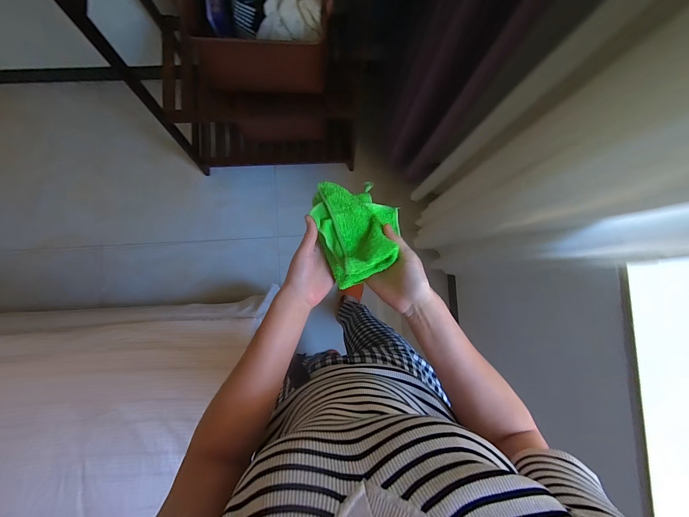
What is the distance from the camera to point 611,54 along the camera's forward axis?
0.46m

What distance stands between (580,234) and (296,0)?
3.043ft

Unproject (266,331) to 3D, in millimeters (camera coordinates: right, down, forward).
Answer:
(-102, 96, 392)

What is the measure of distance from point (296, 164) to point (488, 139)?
841 millimetres

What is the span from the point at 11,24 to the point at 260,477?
2.37 metres

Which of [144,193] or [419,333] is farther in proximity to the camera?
[144,193]

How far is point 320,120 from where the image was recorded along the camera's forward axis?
1187mm

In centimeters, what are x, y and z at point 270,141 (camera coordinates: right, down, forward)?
(-30.0, -47.7, 121.5)

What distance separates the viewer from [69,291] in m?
1.28

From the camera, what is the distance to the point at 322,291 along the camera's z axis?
435 mm

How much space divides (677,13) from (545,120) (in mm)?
221

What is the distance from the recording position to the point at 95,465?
79.1 cm

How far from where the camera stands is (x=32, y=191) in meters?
1.54

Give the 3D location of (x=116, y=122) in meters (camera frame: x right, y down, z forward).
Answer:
(-1.190, -0.711, 1.560)

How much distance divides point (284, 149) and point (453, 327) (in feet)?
3.62

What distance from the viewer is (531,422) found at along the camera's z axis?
38.3 cm

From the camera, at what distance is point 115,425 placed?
2.600 feet

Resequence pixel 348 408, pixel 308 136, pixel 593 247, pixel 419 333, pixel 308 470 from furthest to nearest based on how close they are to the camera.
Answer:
pixel 308 136, pixel 593 247, pixel 419 333, pixel 348 408, pixel 308 470

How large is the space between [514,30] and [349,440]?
0.74m

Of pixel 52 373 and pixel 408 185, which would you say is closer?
pixel 52 373

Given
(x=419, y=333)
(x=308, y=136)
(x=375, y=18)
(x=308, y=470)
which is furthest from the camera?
(x=308, y=136)

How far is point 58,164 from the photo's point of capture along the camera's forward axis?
159.3 cm

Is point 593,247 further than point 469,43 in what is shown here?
No
